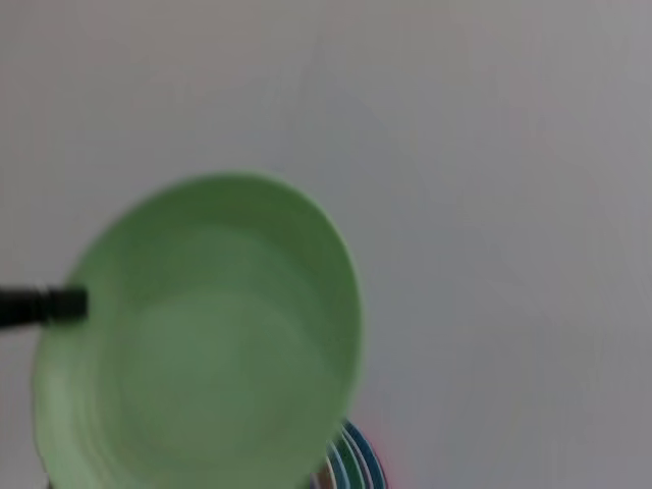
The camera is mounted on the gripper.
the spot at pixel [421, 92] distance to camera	67.0 centimetres
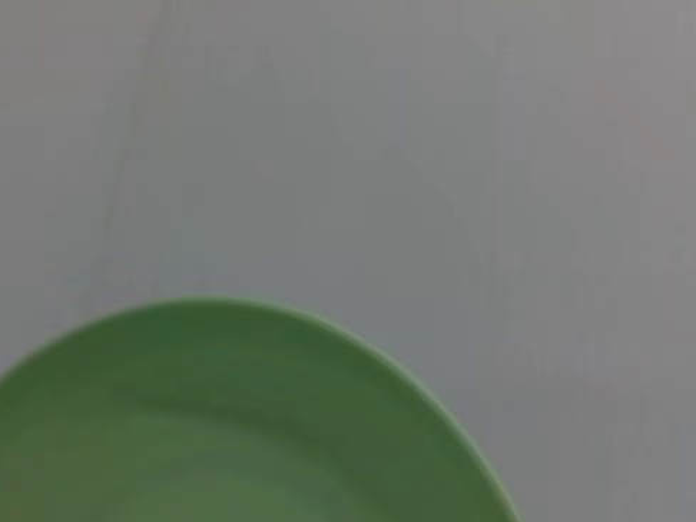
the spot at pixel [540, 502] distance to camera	51.9 centimetres
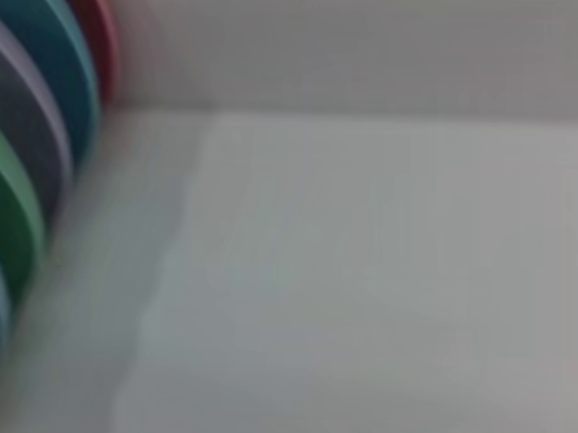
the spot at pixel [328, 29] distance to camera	38.3 centimetres
